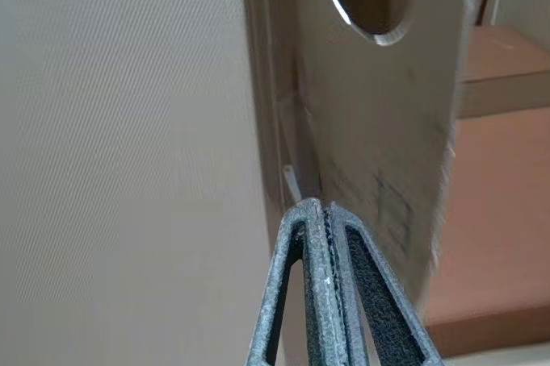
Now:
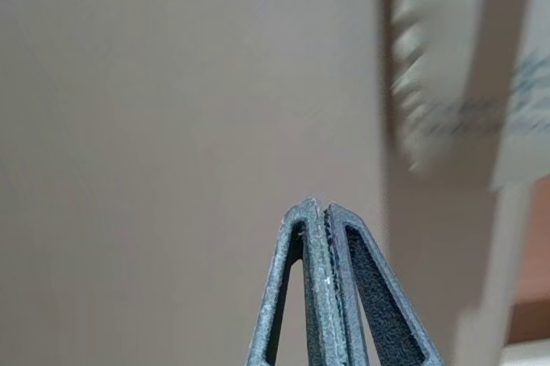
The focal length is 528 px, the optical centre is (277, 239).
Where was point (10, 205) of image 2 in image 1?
out of view
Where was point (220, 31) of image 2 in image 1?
[62, 75]
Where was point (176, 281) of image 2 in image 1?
[41, 342]
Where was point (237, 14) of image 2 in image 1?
[81, 57]
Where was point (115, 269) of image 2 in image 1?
out of view
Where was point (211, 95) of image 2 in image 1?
[58, 147]
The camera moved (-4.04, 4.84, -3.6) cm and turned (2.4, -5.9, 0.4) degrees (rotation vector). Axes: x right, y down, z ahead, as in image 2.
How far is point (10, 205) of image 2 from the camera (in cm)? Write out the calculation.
Match in image 1: out of view, so can't triangulate
Estimated depth ≈ 31.7 cm
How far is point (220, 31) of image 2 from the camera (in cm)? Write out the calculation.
Match in image 1: (62, 75)
Lens distortion: small
Without the rotation = (62, 75) rotated by (-2.4, 5.9, -0.4) degrees = (124, 105)
Shift in x = 124 − 220 = -96 px
Pixels from centre = 124 − 277 = -153 px
Depth = (focal length × move right − pixels from centre × move ahead) ÷ shift = (528 × (-4.04) − (-153) × (-3.6)) ÷ (-96) = (-2133.12 − 550.8) ÷ (-96) = -2683.92 ÷ (-96) = 28.0 cm
